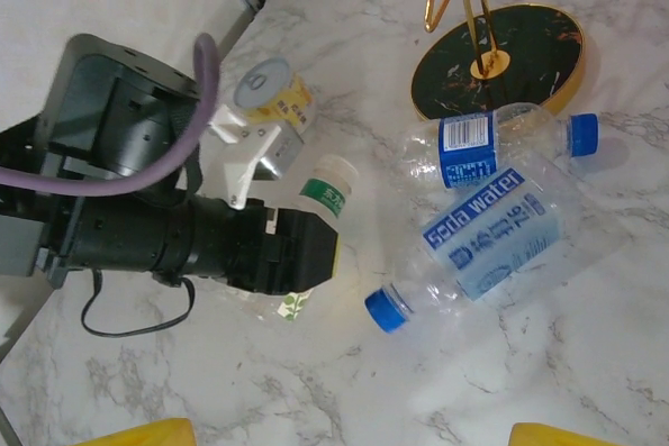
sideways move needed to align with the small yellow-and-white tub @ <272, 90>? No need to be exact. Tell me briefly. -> Approximately 9 centimetres to the left.
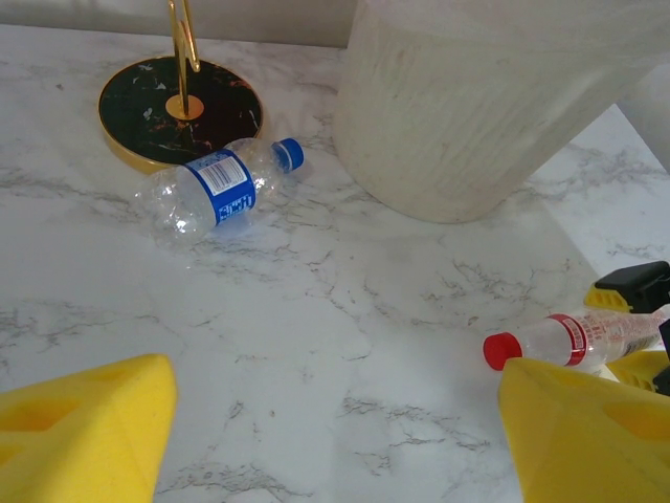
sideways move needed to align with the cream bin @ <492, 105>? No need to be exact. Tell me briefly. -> Approximately 11 centimetres to the right.
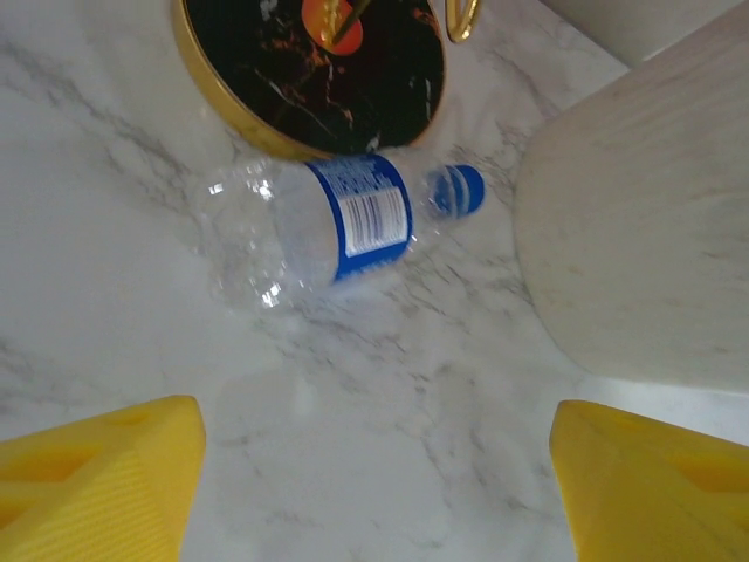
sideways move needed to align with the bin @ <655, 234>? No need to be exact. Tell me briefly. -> Approximately 14 centimetres to the right.
